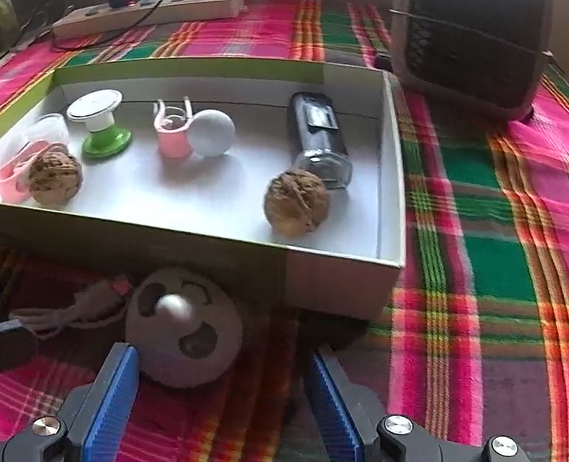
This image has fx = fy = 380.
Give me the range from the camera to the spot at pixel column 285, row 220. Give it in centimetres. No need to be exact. around 15 centimetres
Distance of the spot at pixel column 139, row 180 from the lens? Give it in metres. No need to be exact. around 0.19 metres
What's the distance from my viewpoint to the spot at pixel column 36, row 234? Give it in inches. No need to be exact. around 5 inches
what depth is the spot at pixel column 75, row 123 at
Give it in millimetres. around 236 millimetres
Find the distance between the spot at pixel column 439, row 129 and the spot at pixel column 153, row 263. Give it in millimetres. around 199 millimetres
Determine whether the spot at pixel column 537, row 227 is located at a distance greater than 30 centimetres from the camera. no
